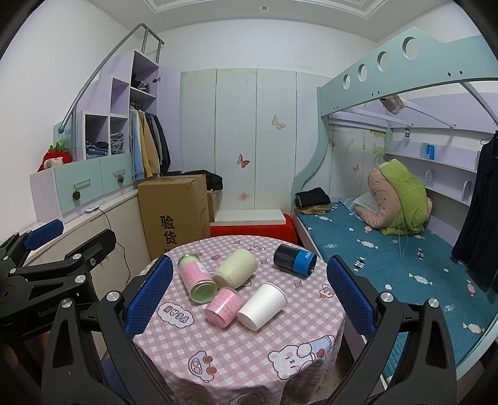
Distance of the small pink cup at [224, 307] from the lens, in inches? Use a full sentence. The small pink cup at [224, 307] appears at a camera distance of 13.0 inches.
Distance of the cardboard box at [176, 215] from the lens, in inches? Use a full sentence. The cardboard box at [176, 215] appears at a camera distance of 48.7 inches.
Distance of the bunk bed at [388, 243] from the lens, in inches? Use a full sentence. The bunk bed at [388, 243] appears at a camera distance of 43.1 inches.
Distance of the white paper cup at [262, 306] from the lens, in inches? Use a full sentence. The white paper cup at [262, 306] appears at a camera distance of 13.0 inches.
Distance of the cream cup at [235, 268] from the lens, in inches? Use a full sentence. The cream cup at [235, 268] appears at a camera distance of 17.3 inches.
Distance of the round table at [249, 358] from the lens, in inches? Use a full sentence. The round table at [249, 358] appears at a camera distance of 10.1 inches.
